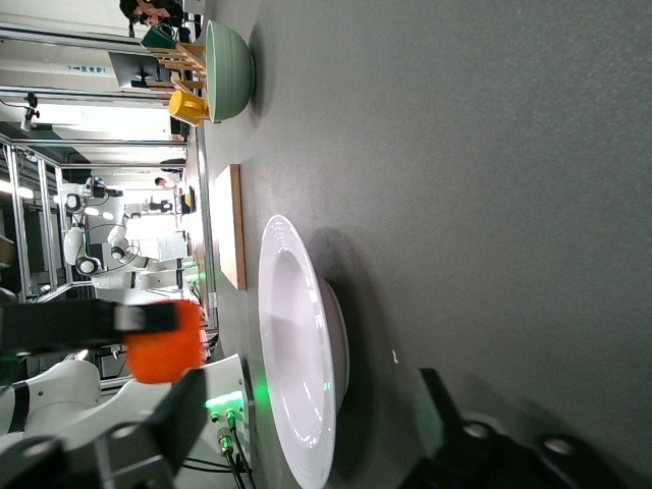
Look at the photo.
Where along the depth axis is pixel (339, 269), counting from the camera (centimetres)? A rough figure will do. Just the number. 30
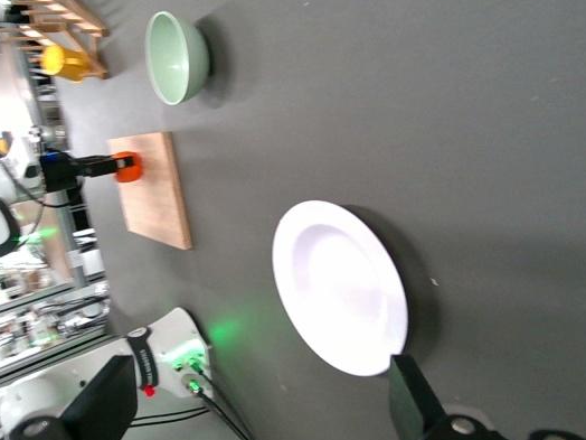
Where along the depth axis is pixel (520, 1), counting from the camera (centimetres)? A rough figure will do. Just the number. 32
